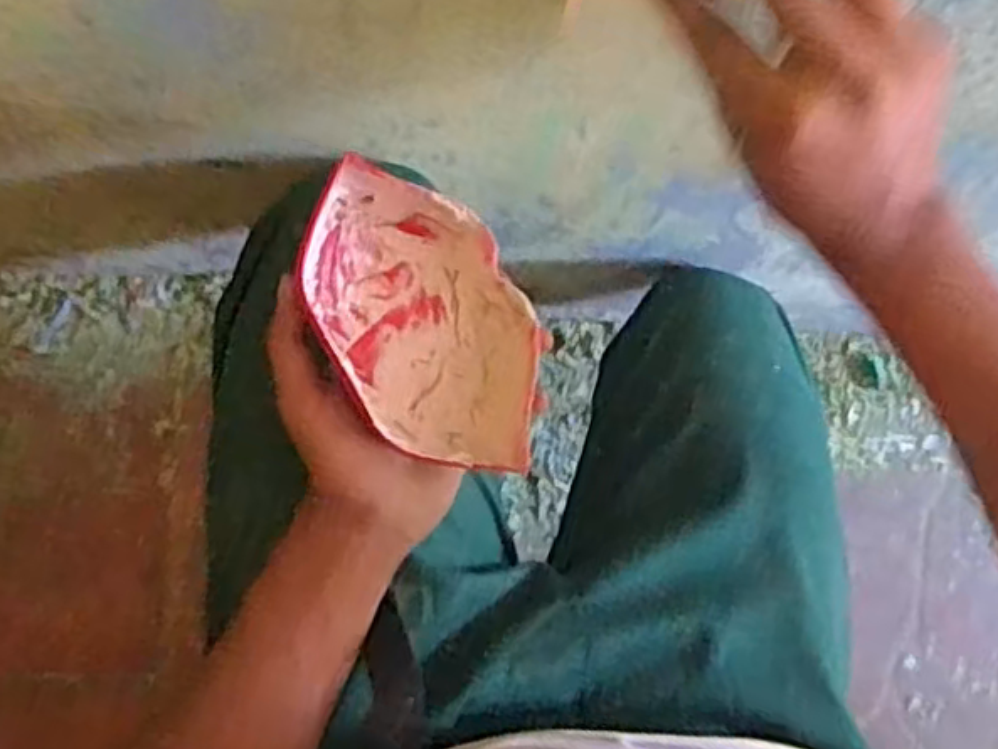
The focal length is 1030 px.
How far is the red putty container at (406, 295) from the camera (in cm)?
46.6
